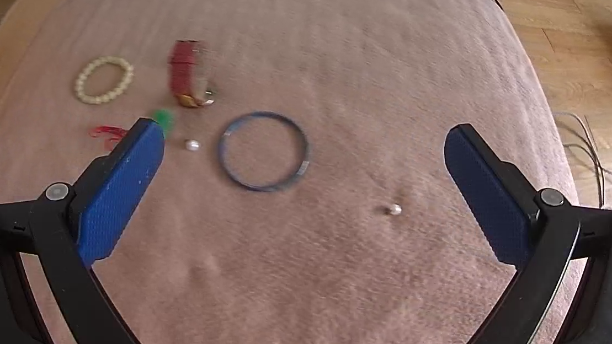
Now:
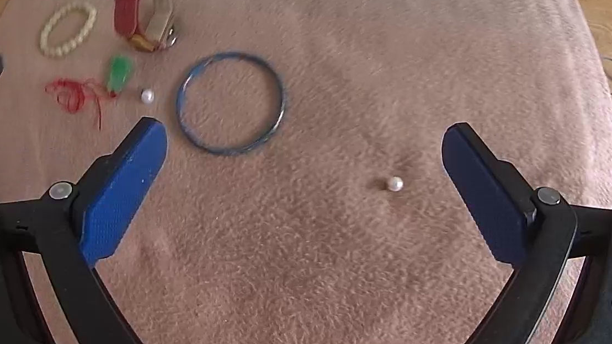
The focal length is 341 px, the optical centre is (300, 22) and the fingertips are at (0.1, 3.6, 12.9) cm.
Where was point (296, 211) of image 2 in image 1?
[323, 231]
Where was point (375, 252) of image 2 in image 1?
[384, 259]
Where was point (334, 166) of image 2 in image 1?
[348, 198]
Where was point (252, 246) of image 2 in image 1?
[289, 260]
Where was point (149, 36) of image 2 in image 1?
[195, 97]
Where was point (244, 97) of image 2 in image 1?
[275, 147]
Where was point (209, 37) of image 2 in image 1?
[242, 99]
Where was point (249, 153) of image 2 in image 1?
[282, 190]
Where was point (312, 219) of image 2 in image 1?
[335, 236]
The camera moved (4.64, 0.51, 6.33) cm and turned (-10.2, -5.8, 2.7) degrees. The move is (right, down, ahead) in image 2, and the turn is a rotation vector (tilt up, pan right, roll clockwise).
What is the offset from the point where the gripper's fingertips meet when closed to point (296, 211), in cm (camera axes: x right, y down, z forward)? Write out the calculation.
Match in image 1: (323, 231)
Lens distortion: too large to triangulate
Estimated depth: about 16.6 cm
Right of the camera: about -0.2 cm
Down from the camera: about 10.4 cm
Offset = (right, down, depth) - fingertips = (-0.2, 10.4, 16.6) - (0.1, 3.6, 12.9) = (-0.3, 6.8, 3.7) cm
Would closing now pinch that exact spot? no
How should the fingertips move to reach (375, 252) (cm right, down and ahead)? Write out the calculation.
Match in image 1: (384, 259)
Lens distortion: too large to triangulate
Estimated depth: about 14.8 cm
Right of the camera: about 4.0 cm
Down from the camera: about 12.3 cm
Offset = (right, down, depth) - fingertips = (4.0, 12.3, 14.8) - (0.1, 3.6, 12.9) = (3.9, 8.7, 1.9) cm
Would closing now pinch that exact spot? no
